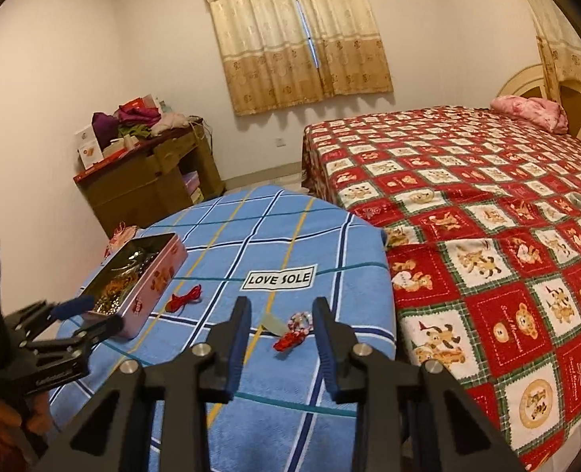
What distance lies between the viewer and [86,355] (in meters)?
0.113

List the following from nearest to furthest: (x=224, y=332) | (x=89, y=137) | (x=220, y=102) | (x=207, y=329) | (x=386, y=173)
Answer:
(x=224, y=332) → (x=207, y=329) → (x=386, y=173) → (x=89, y=137) → (x=220, y=102)

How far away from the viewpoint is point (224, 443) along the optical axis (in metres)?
0.134

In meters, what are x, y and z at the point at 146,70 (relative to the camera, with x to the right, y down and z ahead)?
(-1.370, -1.640, 1.653)

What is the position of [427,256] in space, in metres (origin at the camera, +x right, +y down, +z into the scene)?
(0.172, 0.025, 0.271)

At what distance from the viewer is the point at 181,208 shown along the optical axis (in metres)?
1.428

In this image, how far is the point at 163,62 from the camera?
5.406 feet

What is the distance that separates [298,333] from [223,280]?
0.157m

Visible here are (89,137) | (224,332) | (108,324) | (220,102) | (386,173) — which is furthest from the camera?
(220,102)

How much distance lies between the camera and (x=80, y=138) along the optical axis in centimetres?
95.6

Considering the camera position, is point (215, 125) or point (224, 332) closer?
point (224, 332)

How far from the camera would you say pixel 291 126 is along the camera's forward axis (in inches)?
84.59

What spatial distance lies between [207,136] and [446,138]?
2.070 metres

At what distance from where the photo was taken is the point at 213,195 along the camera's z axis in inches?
83.36

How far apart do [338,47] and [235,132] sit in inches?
50.02

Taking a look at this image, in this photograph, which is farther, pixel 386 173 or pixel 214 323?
pixel 386 173

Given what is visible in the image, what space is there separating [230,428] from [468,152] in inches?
32.45

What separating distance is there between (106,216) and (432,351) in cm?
171.2

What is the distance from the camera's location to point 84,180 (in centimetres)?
108.8

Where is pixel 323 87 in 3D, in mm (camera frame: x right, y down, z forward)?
(310, -1331, 1880)

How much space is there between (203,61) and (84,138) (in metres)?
1.333

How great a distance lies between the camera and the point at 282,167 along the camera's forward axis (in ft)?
7.773

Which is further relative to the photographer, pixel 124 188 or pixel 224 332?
pixel 124 188
